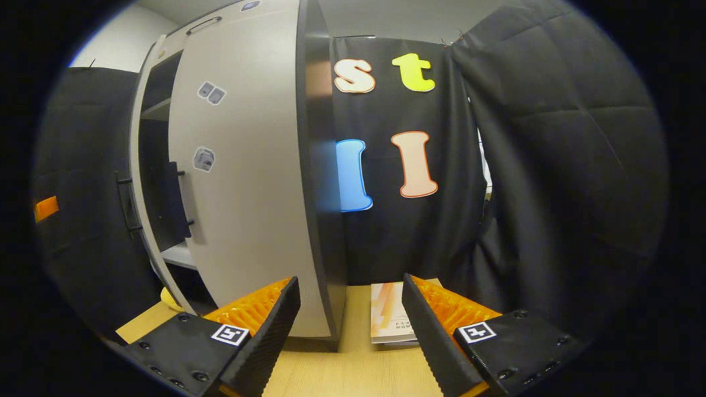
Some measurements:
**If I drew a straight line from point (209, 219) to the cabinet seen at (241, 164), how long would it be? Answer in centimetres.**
About 13.0 cm

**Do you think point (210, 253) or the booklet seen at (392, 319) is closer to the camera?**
Point (210, 253)

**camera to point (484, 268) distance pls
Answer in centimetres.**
About 85.1 cm

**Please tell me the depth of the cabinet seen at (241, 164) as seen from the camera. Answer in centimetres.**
About 29.8 cm

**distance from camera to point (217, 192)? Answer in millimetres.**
About 303 mm

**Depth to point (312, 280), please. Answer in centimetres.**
About 36.4 cm

